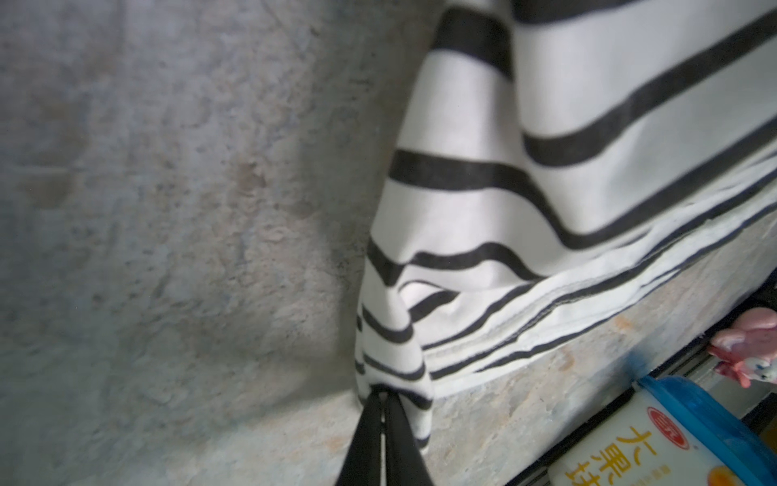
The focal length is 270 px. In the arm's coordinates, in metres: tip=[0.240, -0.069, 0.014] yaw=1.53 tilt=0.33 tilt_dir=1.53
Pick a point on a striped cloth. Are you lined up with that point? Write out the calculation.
Striped cloth: pixel (584, 163)
Going straight down, the gripper lands at: (371, 378)
Offset right in the image ~ 0.030 m
Offset up in the image ~ 0.078 m
Image right, in the arm's axes = (cos(yaw), sin(yaw)) = (cos(1.53), sin(1.53)) = (0.041, 0.999)
Image up, in the arm's axes = (-sin(yaw), cos(yaw)) = (-0.999, 0.041)
Move = offset right * image right + offset up * image up = 0.030 * (0.041, 0.999) + 0.078 * (-0.999, 0.041) = (-0.077, 0.033) m
New position = tip + move = (0.240, -0.069) + (-0.077, 0.033) = (0.163, -0.036) m
Length of the move = sqrt((-0.077)**2 + 0.033**2) = 0.084 m
Lined up (within 0.02 m)? 0.084 >= 0.02, so no
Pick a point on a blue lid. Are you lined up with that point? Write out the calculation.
Blue lid: pixel (702, 416)
Going straight down, the gripper lands at: (371, 378)
Offset right in the image ~ 0.205 m
Offset up in the image ~ -0.076 m
Image right, in the arm's axes = (cos(yaw), sin(yaw)) = (cos(1.53), sin(1.53)) = (0.041, 0.999)
Image up, in the arm's axes = (-sin(yaw), cos(yaw)) = (-0.999, 0.041)
Move = offset right * image right + offset up * image up = 0.205 * (0.041, 0.999) + (-0.076) * (-0.999, 0.041) = (0.084, 0.202) m
New position = tip + move = (0.240, -0.069) + (0.084, 0.202) = (0.324, 0.133) m
Length of the move = sqrt(0.084**2 + 0.202**2) = 0.219 m
Lined up (within 0.02 m)? 0.219 >= 0.02, so no
